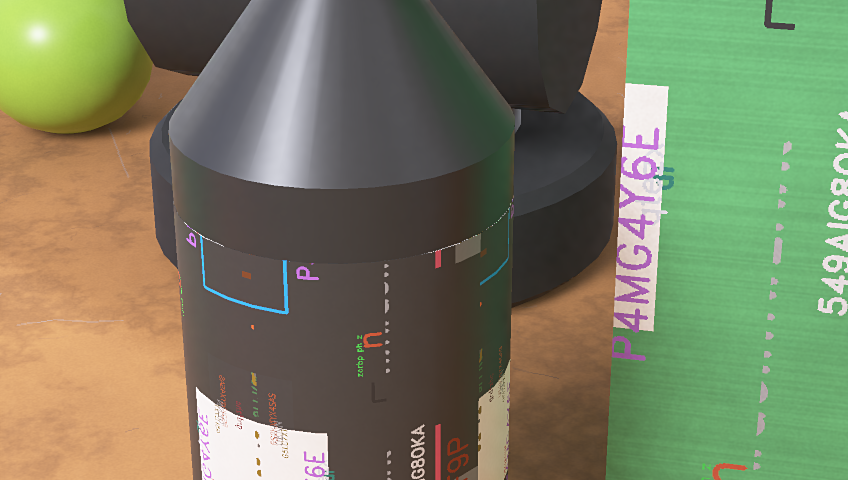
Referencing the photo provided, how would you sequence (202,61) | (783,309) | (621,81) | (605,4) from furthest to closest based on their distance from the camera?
(605,4)
(621,81)
(202,61)
(783,309)

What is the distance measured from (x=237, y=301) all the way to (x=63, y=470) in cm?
11.4

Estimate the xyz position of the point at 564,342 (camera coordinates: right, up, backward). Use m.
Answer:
(0.039, -0.028, -0.476)

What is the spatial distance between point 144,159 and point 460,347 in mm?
284

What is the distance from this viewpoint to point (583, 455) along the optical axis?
0.42 metres

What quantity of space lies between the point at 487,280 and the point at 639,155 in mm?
46

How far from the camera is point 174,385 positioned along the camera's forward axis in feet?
1.50

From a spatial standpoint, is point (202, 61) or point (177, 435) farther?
point (202, 61)

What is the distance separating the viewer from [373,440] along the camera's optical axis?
0.33 meters

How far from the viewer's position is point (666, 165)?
1.168ft

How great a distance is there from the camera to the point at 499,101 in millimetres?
338

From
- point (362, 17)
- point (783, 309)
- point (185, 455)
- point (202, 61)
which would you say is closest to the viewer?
point (362, 17)

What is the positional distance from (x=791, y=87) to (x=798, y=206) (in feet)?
0.09

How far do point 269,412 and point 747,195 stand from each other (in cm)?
10.8

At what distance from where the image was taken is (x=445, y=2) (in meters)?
0.45

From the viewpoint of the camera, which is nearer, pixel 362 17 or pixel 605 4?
pixel 362 17

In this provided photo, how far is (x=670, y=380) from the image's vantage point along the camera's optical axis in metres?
0.38

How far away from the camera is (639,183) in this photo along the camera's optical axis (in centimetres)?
35.9

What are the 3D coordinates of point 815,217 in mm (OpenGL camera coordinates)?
(80, 5, -353)

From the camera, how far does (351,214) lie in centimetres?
31.3

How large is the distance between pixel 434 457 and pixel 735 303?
7.5 centimetres

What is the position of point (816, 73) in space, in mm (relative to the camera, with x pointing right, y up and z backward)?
(78, 33, -340)
